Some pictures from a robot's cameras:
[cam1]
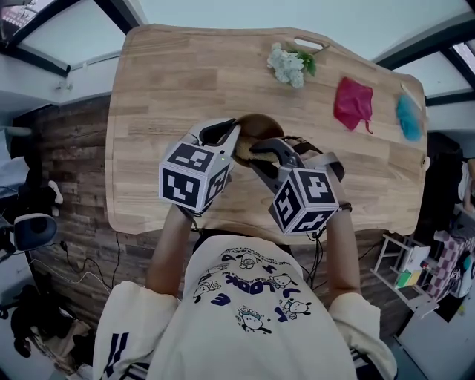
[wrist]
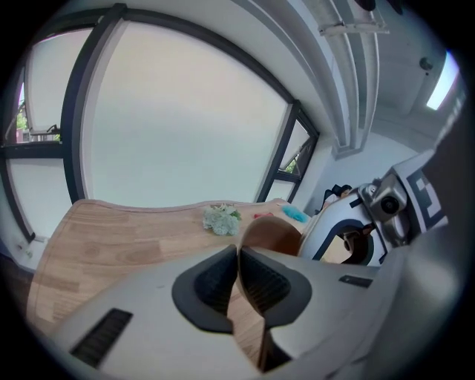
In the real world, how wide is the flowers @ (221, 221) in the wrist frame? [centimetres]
13.6

